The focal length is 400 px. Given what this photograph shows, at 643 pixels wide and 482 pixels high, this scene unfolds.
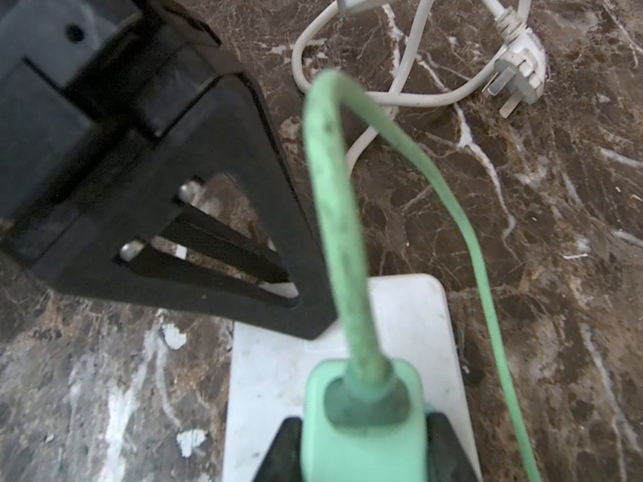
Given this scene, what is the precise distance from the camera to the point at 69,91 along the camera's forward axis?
7.8 cm

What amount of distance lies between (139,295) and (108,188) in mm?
30

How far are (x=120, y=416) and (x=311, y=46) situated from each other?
219 mm

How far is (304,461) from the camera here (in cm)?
8.0

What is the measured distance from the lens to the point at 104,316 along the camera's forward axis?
182mm

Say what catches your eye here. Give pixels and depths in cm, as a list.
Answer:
- mint green plug [363,472]: 7.7 cm

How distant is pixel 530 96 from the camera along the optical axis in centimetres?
21.6

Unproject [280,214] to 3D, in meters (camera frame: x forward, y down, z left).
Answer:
(0.111, -0.007, 0.011)

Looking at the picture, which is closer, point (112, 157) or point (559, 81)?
point (112, 157)

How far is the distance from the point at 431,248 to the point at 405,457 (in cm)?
12.2

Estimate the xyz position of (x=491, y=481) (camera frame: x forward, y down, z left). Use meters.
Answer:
(0.144, 0.082, -0.063)

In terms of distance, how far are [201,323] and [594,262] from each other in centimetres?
18.5

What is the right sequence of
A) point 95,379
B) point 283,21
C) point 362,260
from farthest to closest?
point 283,21
point 95,379
point 362,260

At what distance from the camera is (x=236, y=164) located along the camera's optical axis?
10.0 centimetres

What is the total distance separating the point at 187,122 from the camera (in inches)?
3.63

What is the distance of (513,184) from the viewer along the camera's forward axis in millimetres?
204

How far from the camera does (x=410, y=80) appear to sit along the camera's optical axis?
0.24m

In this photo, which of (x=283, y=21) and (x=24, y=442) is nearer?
(x=24, y=442)
